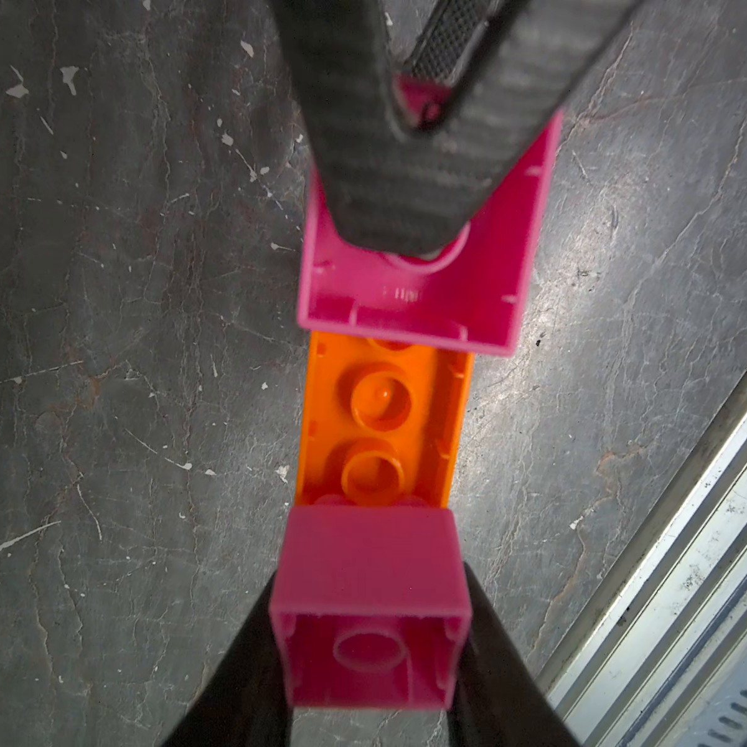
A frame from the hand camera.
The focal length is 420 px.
I'd like the distance from the camera to the orange brick at x=386, y=393.
About 8.5 cm
How far is the pink lego brick at x=369, y=608 from me, looking through this camera?
About 6.4 cm
How wide is the pink lego brick at x=369, y=608 from the gripper's point of view?
About 3.0 cm
